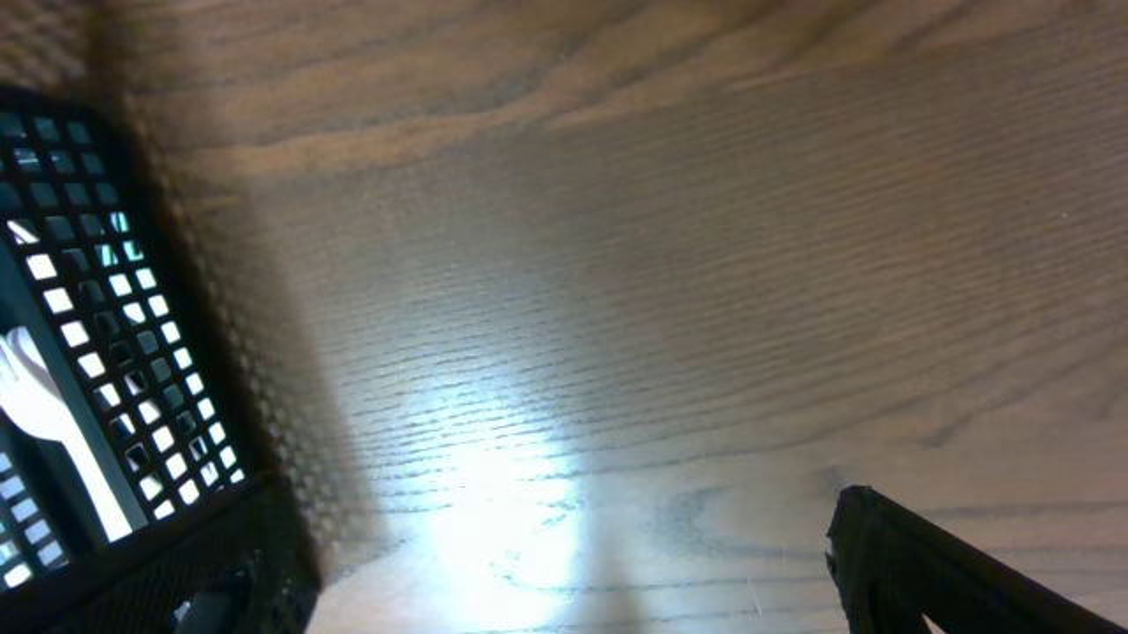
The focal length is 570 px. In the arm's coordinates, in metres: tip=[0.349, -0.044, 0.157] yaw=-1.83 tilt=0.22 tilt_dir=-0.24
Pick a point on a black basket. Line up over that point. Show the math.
Black basket: pixel (96, 291)
Where the gripper would land: (563, 313)
Error right in the picture ≈ -0.172 m
Error up in the picture ≈ 0.018 m
Picture right, in the arm's axes = (cos(yaw), sin(yaw)) = (cos(-1.83), sin(-1.83)) = (-0.256, -0.967)
Picture up, in the arm's axes = (-sin(yaw), cos(yaw)) = (0.967, -0.256)
Move = error right × picture right + error up × picture up = -0.172 × (-0.256, -0.967) + 0.018 × (0.967, -0.256) = (0.061, 0.162) m
New position = tip + move = (0.349, -0.044) + (0.061, 0.162) = (0.410, 0.118) m
Distance to move = √(0.061² + 0.162²) = 0.173 m
Lined up already (within 0.02 m)? 0.173 ≥ 0.02, so no
